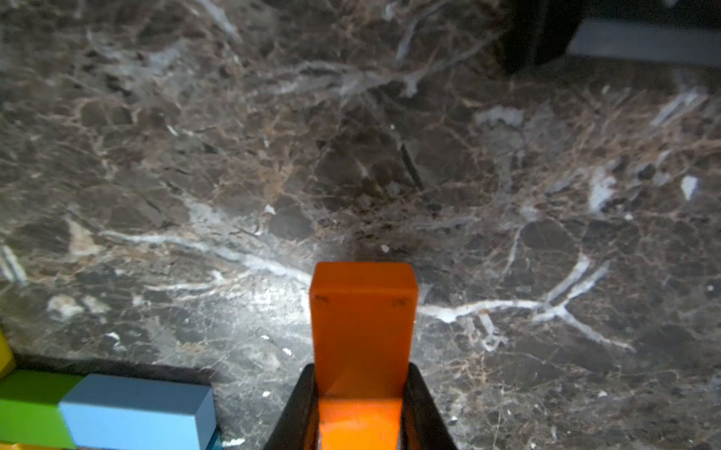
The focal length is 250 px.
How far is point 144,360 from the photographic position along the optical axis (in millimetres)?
122

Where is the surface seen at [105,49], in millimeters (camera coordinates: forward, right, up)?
(79, -78, 53)

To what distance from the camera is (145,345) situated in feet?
0.39

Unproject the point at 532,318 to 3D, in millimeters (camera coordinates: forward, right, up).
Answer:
(110, 77, -36)

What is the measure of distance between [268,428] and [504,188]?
159 mm

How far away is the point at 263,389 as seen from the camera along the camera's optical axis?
127 millimetres

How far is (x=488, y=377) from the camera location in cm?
12.2

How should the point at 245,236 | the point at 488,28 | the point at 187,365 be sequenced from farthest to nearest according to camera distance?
the point at 187,365 > the point at 245,236 > the point at 488,28

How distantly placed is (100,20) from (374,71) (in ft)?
0.28

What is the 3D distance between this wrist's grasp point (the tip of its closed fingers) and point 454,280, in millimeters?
51

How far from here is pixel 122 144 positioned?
3.47 inches

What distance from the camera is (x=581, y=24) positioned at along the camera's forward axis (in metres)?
0.05

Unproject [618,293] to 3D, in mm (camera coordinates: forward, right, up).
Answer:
(105, 109, -25)

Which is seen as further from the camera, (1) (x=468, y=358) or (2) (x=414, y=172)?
(1) (x=468, y=358)

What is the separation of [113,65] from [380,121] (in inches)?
3.40

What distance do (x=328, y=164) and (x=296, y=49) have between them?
0.110 feet

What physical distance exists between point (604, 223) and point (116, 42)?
0.18 m

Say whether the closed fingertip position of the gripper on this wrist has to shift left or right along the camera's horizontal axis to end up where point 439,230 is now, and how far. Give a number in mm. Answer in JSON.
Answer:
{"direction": "right", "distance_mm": 31}

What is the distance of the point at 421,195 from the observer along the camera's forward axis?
0.304ft

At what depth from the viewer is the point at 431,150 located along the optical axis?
87mm

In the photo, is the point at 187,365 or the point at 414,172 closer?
the point at 414,172

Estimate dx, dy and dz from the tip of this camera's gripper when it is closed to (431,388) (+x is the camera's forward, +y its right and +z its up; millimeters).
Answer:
(30, 36, -23)

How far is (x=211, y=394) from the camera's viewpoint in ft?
0.42

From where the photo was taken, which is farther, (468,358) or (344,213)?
(468,358)

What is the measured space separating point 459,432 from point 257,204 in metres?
0.15

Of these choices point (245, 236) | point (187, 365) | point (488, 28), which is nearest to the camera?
point (488, 28)

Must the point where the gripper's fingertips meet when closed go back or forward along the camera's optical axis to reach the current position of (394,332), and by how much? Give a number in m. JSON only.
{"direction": "back", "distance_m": 0.024}
